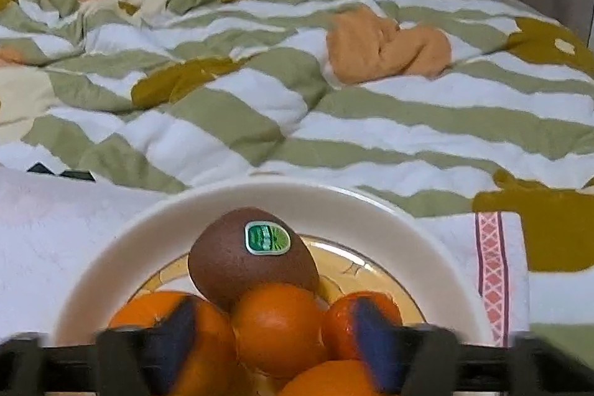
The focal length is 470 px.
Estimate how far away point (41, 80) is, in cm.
73.7
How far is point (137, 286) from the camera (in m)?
0.238
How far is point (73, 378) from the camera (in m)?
0.088
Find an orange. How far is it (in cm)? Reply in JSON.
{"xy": [278, 317], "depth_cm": 17.8}
